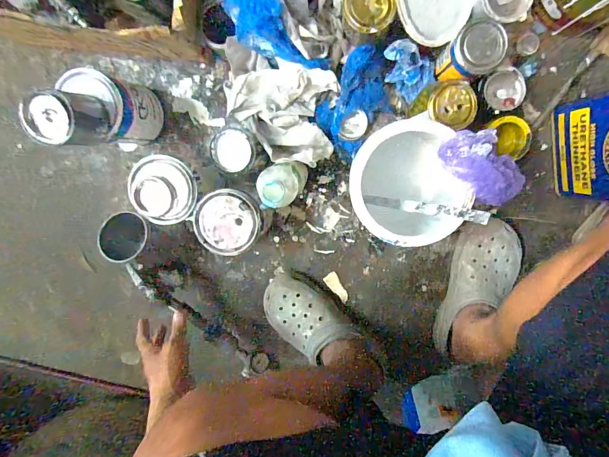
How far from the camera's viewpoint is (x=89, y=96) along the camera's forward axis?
1.797 ft

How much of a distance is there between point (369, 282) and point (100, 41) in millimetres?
634

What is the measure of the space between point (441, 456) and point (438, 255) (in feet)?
1.541

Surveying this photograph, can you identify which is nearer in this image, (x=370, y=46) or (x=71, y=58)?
(x=370, y=46)

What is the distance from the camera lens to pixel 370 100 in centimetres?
60.5

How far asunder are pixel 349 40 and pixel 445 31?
14.7 cm

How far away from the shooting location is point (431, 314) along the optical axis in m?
0.678

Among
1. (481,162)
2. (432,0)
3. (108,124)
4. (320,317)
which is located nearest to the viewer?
(481,162)

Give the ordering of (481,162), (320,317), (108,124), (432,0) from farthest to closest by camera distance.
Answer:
(320,317) > (108,124) > (432,0) > (481,162)

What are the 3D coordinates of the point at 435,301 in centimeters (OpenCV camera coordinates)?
(25.7, 14.4, 67.8)

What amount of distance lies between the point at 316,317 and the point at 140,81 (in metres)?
0.535

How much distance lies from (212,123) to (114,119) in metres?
0.157

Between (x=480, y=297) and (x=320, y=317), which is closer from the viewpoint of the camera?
(x=480, y=297)

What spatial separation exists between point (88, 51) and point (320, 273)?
566 mm

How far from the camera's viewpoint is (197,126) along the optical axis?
67.6 centimetres

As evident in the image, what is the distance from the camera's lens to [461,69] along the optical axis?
49.9cm

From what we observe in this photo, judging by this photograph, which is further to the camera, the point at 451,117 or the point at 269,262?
the point at 269,262

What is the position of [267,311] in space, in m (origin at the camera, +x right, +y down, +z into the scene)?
(-0.068, 0.157, 0.690)

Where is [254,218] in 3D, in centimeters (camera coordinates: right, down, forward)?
(-7.5, -1.5, 56.5)

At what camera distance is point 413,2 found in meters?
0.492

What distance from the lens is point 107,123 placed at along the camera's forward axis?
22.50 inches

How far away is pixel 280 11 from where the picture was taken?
0.484 metres

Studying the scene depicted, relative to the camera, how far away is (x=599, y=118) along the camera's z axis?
18.48 inches
